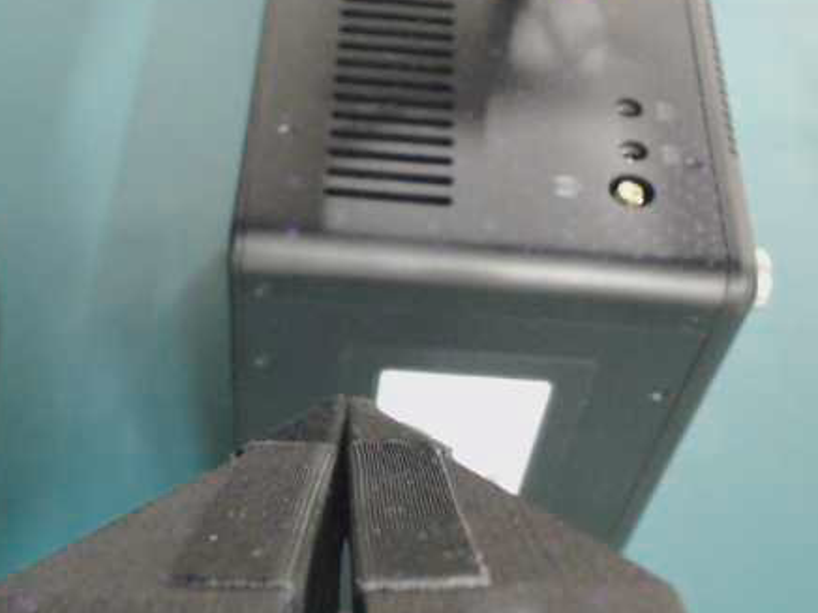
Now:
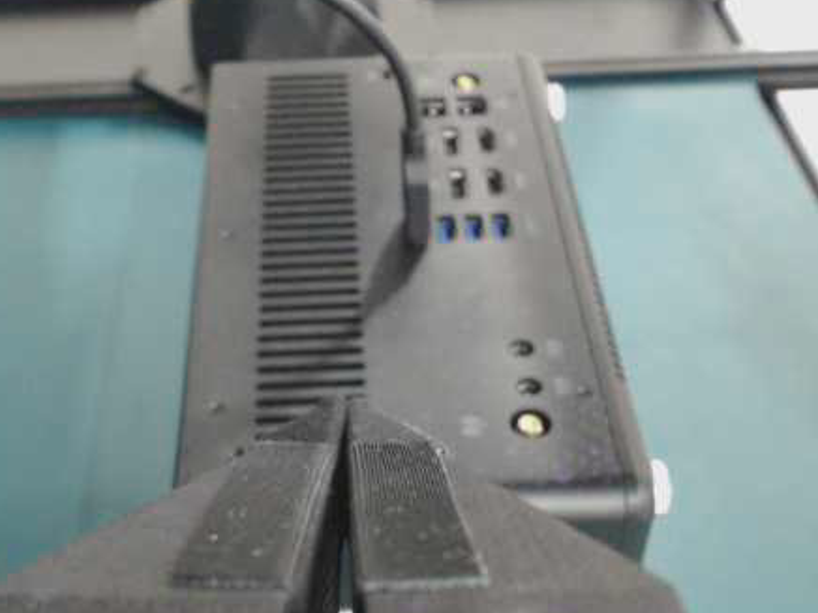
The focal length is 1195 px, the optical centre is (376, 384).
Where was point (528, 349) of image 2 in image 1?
[635, 110]
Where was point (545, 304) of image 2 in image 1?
[658, 63]
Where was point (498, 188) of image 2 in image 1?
out of view
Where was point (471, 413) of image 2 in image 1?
[567, 173]
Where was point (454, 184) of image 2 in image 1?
out of view
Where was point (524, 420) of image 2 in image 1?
[624, 187]
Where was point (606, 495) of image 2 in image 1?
[707, 279]
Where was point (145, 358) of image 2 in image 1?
[179, 87]
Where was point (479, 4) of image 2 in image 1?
out of view
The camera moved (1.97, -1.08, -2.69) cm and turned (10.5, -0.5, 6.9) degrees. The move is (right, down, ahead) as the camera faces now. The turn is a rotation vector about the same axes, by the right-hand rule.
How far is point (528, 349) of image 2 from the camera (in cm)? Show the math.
Same point in image 1: (635, 110)
Lens distortion: small
With the camera's turn undone = (635, 110) rotated by (-10.5, 0.5, -6.9) degrees = (618, 304)
Shift in x = 618 − 528 = 90 px
Pixels from centre = 618 − 376 = 242 px
Depth = (focal length × move right − pixels from centre × move ahead) ÷ shift = (1195 × 1.97 − 242 × (-2.69)) ÷ 90 = (2354.15 − (-650.98)) ÷ 90 = 3005.13 ÷ 90 = 33.4 cm
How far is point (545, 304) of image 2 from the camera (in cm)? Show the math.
Same point in image 1: (658, 63)
Lens distortion: small
With the camera's turn undone = (658, 63) rotated by (-10.5, 0.5, -6.9) degrees = (633, 258)
Shift in x = 633 − 545 = 88 px
Pixels from centre = 633 − 376 = 257 px
Depth = (focal length × move right − pixels from centre × move ahead) ÷ shift = (1195 × 1.97 − 257 × (-2.69)) ÷ 88 = (2354.15 − (-691.33)) ÷ 88 = 3045.48 ÷ 88 = 34.6 cm
